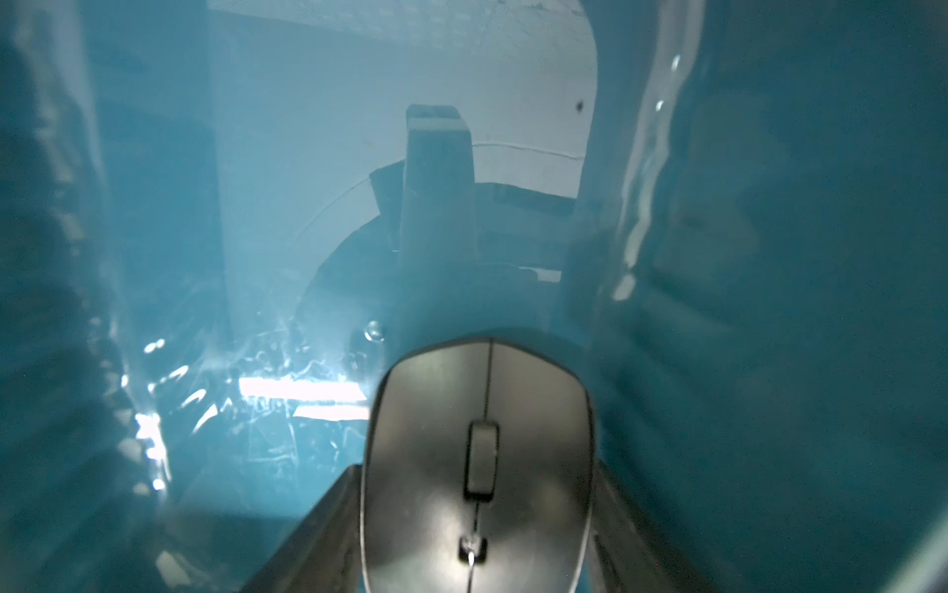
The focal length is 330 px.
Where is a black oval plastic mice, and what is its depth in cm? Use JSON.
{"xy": [479, 466], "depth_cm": 7.8}
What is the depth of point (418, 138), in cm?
8.1
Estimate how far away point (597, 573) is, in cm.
8.3
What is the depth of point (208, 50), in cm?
7.1
